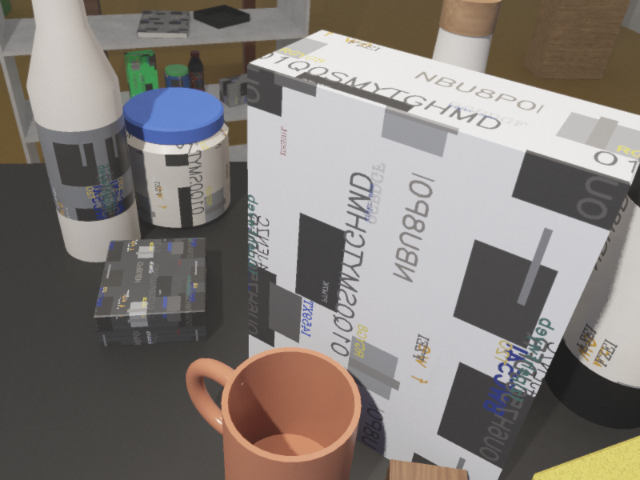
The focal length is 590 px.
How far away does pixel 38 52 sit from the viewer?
0.383 m

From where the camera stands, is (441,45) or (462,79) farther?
(441,45)

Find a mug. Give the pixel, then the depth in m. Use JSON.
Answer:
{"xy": [281, 414], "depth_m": 0.342}

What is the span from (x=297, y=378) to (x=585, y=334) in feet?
0.586

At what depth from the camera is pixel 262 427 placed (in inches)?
13.50

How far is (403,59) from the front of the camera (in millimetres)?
277

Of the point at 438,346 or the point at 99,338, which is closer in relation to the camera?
the point at 438,346

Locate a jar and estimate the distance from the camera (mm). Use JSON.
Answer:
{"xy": [178, 156], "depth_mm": 465}

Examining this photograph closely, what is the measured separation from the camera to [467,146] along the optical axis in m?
0.223

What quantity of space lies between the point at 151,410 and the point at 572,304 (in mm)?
256

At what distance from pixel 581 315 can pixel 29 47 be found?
65.81 inches

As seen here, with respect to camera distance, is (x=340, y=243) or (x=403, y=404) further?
(x=403, y=404)

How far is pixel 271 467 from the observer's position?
0.864 ft

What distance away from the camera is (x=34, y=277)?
454mm

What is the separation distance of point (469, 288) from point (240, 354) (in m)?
0.201

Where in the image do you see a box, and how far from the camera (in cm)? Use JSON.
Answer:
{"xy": [153, 292], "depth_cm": 40.7}

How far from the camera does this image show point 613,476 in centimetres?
31.2

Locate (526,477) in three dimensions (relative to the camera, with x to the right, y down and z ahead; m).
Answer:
(0.121, 0.139, 0.347)

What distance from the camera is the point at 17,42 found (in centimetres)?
163.8

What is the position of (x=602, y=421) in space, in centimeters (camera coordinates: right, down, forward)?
(18.0, 11.5, 37.7)
